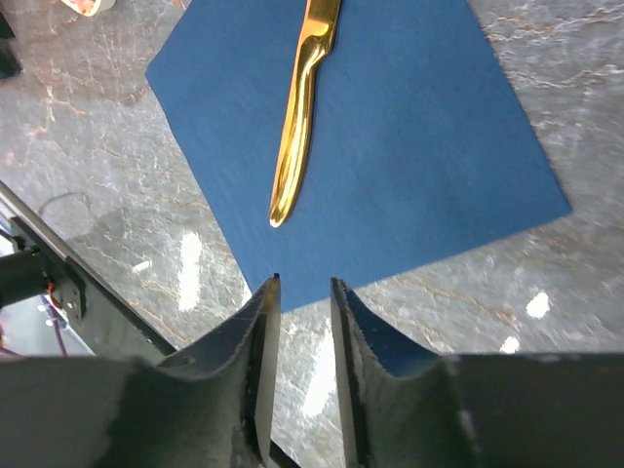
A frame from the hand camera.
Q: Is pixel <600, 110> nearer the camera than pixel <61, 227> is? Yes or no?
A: yes
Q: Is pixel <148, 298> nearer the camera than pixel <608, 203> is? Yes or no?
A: no
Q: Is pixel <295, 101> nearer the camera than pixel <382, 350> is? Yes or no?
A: no
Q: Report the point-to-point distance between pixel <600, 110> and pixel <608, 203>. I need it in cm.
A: around 3.4 centimetres
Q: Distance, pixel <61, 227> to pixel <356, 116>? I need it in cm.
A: around 43.1 centimetres
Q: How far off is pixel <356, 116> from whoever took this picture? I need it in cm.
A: around 19.0 centimetres
